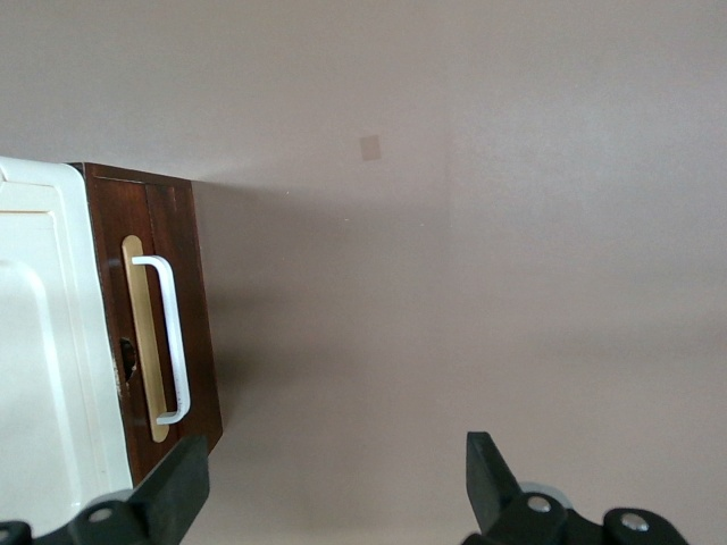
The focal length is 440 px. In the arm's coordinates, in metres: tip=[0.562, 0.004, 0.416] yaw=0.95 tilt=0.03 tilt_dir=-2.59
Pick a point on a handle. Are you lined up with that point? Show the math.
Handle: at (175, 340)
Spot straight below the gripper: (365, 270)
Error right in the image ≈ -0.184 m
Error up in the image ≈ -0.048 m
Image right, in the arm's axes = (cos(yaw), sin(yaw)) = (cos(0.95), sin(0.95)) = (0.582, 0.813)
Image up, in the arm's axes = (-sin(yaw), cos(yaw)) = (-0.813, 0.582)
Move = error right × image right + error up × image up = -0.184 × (0.582, 0.813) + (-0.048) × (-0.813, 0.582) = (-0.068, -0.178) m
Target = tip + move = (0.562, 0.004) + (-0.068, -0.178) = (0.494, -0.174) m
Length of the move = √((-0.068)² + (-0.178)²) = 0.191 m
Lined up (within 0.02 m)? 0.191 ≥ 0.02, so no
